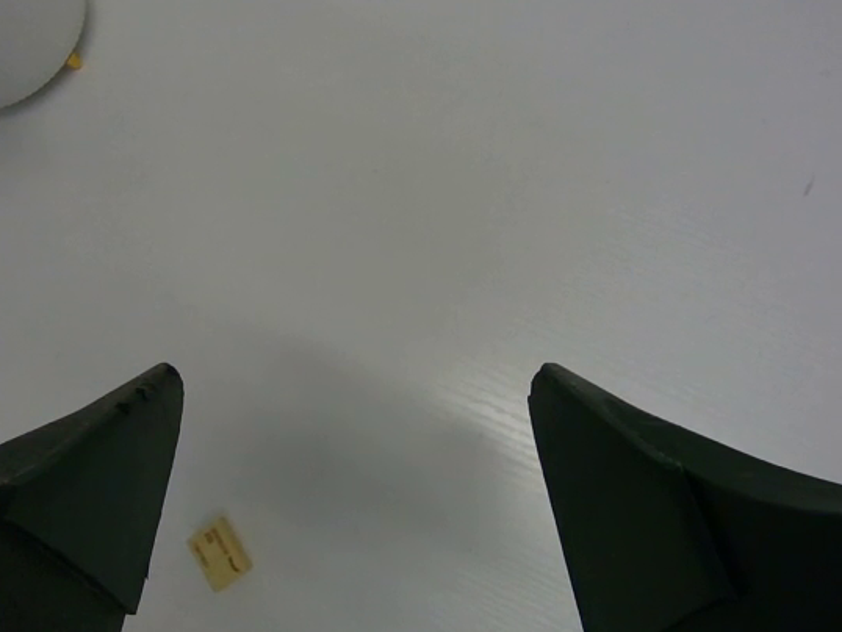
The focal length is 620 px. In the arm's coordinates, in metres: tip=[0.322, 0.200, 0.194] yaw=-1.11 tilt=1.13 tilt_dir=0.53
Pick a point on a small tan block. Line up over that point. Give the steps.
Small tan block: at (218, 551)
Where the gripper would land: (416, 425)
Error right in the picture: about -0.108 m
Error up in the picture: about -0.065 m
Picture right, in the arm's axes = (cos(yaw), sin(yaw)) = (cos(-1.11), sin(-1.11)) = (0.445, -0.896)
Picture up, in the arm's axes = (-sin(yaw), cos(yaw)) = (0.896, 0.445)
Move = error right * picture right + error up * picture up = -0.108 * (0.445, -0.896) + (-0.065) * (0.896, 0.445) = (-0.106, 0.068) m
New position = tip + move = (0.322, 0.200) + (-0.106, 0.068) = (0.216, 0.268) m
Distance to move = sqrt((-0.106)^2 + 0.068^2) = 0.126 m
Lined up before the move (within 0.02 m)? 0.126 >= 0.02, so no
